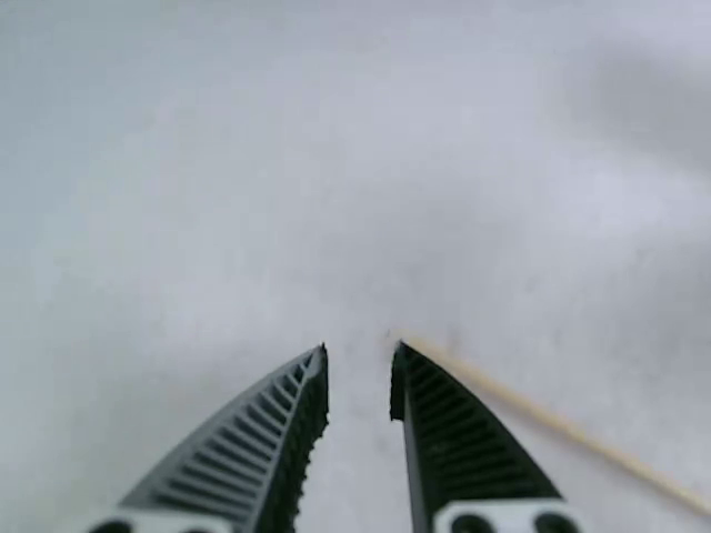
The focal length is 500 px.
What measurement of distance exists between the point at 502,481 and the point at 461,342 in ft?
0.445

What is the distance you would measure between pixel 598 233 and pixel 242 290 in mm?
174

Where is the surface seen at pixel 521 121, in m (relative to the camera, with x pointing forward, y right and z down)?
(0.288, 0.095, -0.084)

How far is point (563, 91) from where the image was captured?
0.298 m

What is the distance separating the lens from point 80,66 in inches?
14.27

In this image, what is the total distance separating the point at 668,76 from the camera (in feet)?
0.972

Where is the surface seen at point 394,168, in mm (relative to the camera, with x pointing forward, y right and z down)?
(278, 22, -55)

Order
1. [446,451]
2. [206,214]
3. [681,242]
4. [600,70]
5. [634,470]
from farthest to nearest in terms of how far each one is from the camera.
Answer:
[600,70] > [206,214] > [681,242] > [634,470] > [446,451]

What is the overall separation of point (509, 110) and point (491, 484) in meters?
0.254

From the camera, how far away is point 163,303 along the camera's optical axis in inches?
9.65

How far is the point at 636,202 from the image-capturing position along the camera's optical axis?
25.0 cm

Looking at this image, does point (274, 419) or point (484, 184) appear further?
point (484, 184)

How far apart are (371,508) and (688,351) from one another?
14.4 centimetres

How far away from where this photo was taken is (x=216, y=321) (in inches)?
9.32

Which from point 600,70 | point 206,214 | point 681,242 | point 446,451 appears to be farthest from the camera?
point 600,70

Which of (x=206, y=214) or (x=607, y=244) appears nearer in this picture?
(x=607, y=244)

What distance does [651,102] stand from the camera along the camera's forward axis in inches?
11.24

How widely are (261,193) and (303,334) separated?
9.2 cm

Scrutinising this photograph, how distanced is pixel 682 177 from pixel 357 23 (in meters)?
0.231

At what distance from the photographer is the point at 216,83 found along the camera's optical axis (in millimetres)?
335

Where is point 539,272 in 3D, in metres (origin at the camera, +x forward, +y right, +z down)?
(0.234, 0.086, 0.002)

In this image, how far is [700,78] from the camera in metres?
0.293

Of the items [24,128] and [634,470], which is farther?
[24,128]
